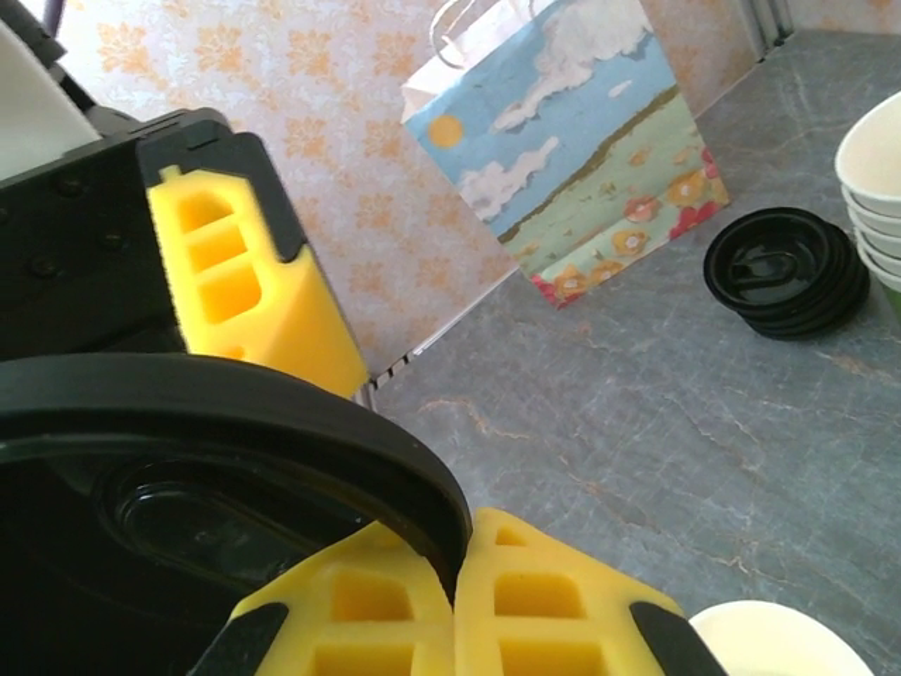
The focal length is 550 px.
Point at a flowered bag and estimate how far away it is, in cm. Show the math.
Position in the image: (552, 113)
Edges: (462, 195), (671, 69)
Apparent span = √((671 − 462)² + (195 − 69)²) = 244 px
Actual span ≈ 20.7 cm
Distance from the camera = focal length × actual span ÷ apparent span = 550 × 20.7 ÷ 244 = 46.7 cm
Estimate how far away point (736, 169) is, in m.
0.579
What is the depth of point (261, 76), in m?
0.605
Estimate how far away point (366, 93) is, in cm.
64.2
